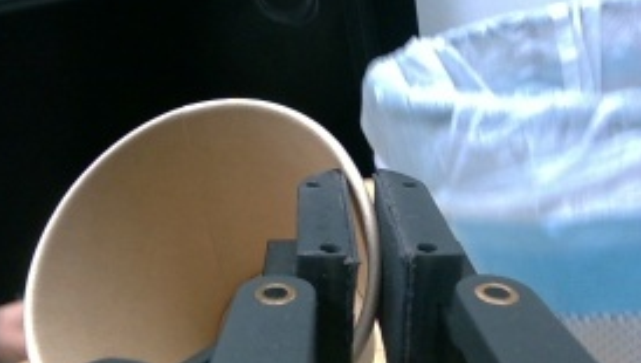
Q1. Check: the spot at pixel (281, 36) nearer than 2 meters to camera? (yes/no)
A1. Yes.

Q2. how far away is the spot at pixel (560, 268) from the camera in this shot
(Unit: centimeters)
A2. Its depth is about 14.3 centimeters.

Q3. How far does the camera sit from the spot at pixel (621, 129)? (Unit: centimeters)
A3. About 13.7 centimeters from the camera.

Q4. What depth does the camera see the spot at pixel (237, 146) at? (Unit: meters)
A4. It's 0.133 meters away.

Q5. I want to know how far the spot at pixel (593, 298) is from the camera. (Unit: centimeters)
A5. Close to 14.1 centimeters.

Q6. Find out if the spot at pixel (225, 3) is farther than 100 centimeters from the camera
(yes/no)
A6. Yes.

